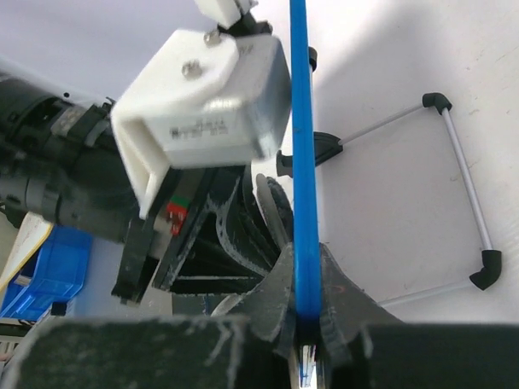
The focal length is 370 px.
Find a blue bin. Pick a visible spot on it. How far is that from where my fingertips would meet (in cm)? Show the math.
Where the fingertips would meet: pixel (310, 252), depth ≈ 14.9 cm
Blue bin: pixel (60, 258), depth ≈ 64.9 cm
Ahead = object depth − fingertip depth = 64.9 − 14.9 = 50.0 cm
Right of the fingertips ≈ -44.8 cm
Down from the fingertips ≈ 7.1 cm
Straight-line distance = √(ahead² + right² + down²) = √(50.0² + (-44.8)² + 7.1²) = 67.5 cm
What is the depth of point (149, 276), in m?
0.187
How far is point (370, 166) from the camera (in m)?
0.309
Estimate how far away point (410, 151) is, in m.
0.288
